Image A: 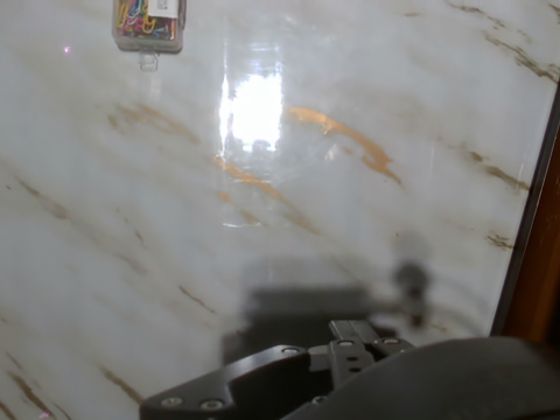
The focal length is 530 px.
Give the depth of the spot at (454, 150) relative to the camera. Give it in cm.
44

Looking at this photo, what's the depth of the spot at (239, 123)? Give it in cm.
43

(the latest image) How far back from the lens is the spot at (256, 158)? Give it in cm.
43

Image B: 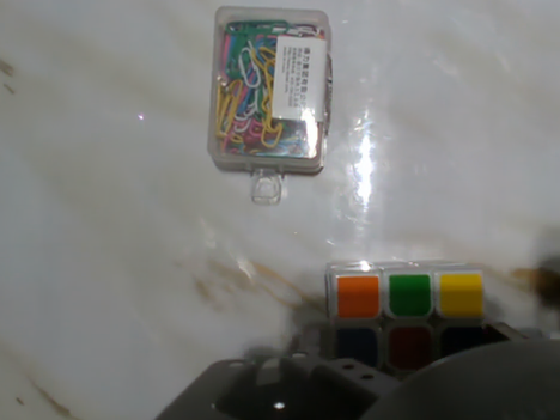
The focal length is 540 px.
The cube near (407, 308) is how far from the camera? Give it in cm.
18

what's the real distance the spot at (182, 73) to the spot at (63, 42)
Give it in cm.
6

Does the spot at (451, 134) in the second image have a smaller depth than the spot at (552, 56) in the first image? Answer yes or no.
yes

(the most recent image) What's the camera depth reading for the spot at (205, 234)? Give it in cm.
26

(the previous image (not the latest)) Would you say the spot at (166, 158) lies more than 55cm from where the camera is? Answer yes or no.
no

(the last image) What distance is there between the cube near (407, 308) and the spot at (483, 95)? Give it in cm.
12

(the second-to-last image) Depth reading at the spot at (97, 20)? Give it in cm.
42

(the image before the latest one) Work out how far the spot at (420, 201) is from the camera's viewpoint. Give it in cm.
44

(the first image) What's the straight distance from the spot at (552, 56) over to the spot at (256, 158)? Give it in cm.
25

